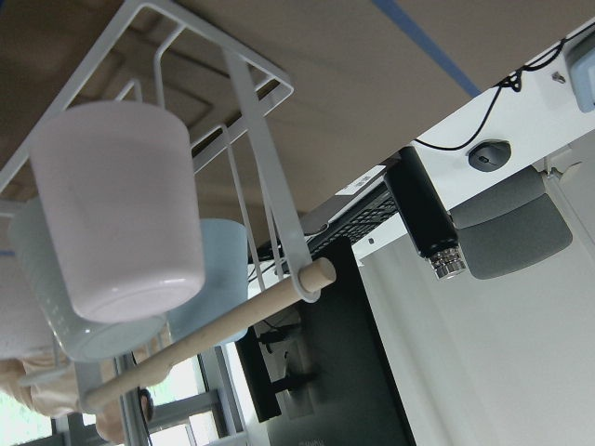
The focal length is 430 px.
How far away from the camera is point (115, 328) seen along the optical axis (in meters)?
0.222

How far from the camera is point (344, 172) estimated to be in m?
0.510

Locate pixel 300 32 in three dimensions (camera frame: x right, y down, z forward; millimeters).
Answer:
(1, -129, 293)

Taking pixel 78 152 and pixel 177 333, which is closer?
pixel 78 152

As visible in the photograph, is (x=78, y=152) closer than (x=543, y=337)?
Yes

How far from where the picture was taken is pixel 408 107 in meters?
0.425

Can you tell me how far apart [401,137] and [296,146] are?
13.1 cm

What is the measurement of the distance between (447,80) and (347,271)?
30.3 centimetres

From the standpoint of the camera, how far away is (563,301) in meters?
2.058

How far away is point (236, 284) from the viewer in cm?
31.1

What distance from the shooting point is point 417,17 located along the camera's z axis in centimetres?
31.6

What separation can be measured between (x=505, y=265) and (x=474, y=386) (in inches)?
32.32

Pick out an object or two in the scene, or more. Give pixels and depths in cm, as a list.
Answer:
- pale blue cup [218,269]: 30.3 cm

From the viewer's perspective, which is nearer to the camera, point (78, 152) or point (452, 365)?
point (78, 152)

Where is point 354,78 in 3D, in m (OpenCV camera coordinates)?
(0.047, -0.119, 0.358)

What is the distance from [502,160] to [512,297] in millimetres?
1603

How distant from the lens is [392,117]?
1.425 ft

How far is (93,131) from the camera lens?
17.9 centimetres
